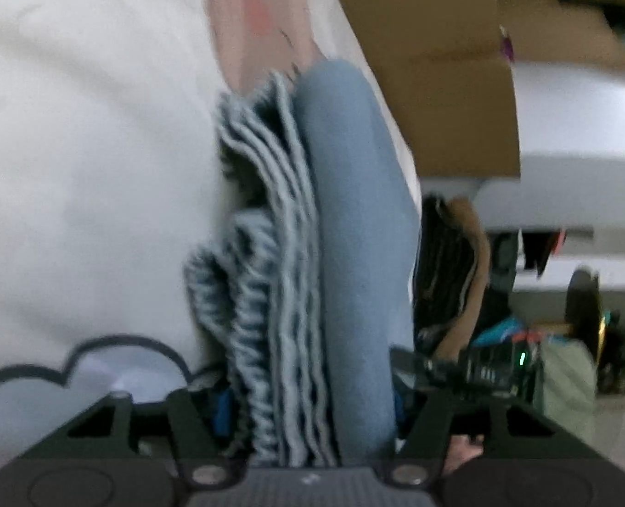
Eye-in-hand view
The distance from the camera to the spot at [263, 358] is 12.4cm.
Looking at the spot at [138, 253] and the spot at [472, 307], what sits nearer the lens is the spot at [138, 253].
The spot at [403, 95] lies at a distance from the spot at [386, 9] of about 13.4cm.
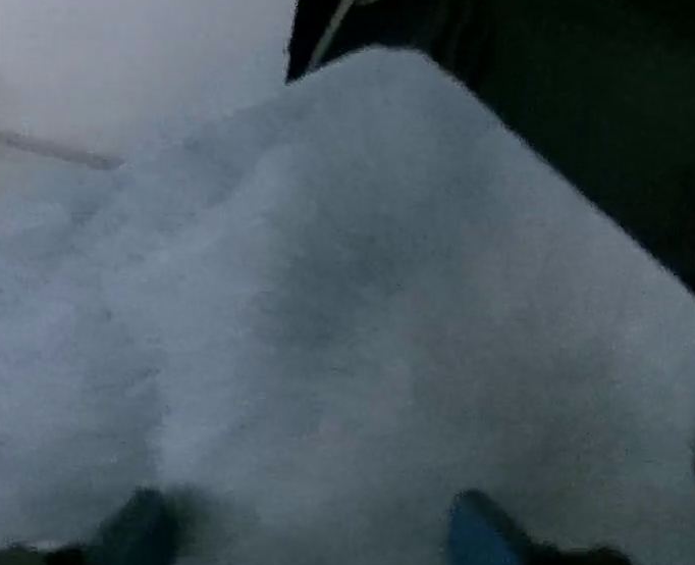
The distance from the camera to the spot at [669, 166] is 33.4cm.
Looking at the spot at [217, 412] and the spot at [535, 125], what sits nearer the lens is the spot at [217, 412].
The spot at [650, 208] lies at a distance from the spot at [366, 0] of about 22.6cm.
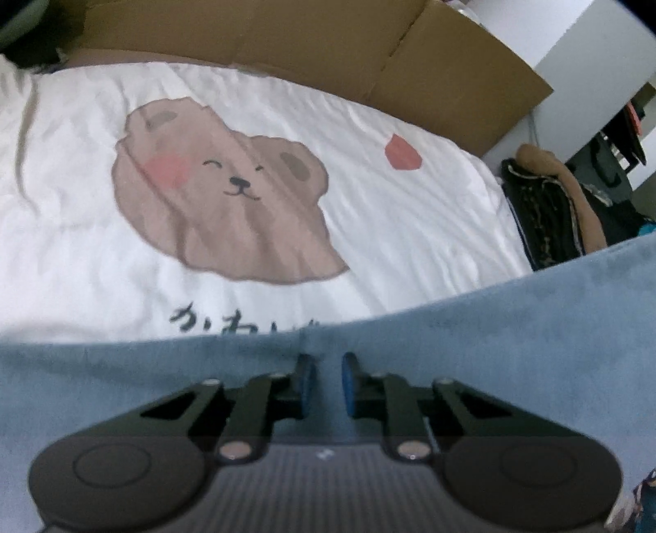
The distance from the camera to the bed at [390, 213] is 27.9cm.
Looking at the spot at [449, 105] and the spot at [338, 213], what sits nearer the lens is the spot at [338, 213].
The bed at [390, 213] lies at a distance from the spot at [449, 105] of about 34.5cm.
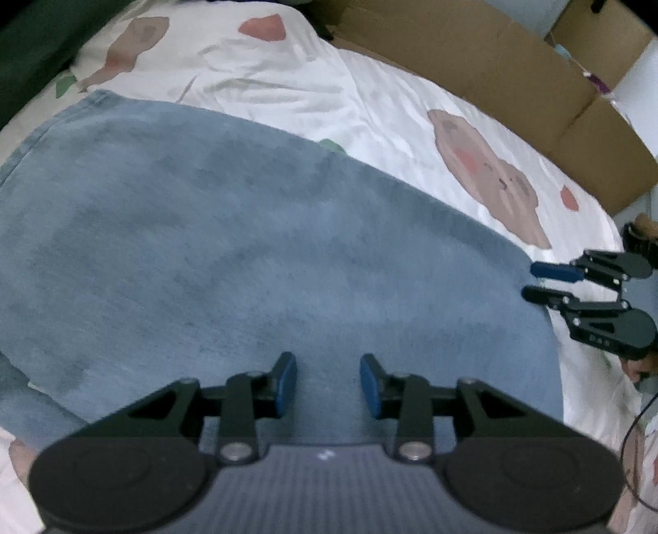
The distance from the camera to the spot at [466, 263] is 22.3cm.
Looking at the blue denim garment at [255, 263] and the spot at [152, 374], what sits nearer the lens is the spot at [152, 374].
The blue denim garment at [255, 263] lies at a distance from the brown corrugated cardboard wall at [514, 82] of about 65.3cm.
